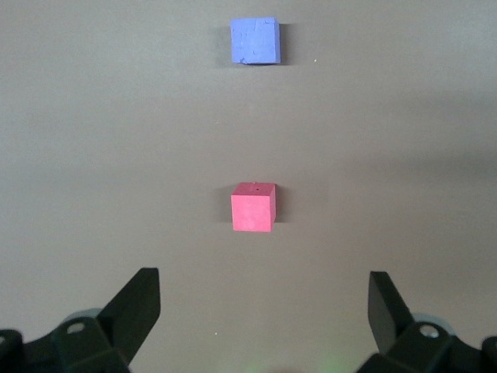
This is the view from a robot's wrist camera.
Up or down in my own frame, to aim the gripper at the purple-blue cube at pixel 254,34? up
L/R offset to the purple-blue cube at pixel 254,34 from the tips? left: 3.4cm
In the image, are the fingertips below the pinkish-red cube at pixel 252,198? yes
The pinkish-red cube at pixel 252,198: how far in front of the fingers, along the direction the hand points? 36.9cm
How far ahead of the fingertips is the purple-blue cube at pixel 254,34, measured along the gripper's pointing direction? 33.2cm
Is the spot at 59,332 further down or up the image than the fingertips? down
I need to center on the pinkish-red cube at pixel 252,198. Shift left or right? left
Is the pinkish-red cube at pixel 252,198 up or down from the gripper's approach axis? down
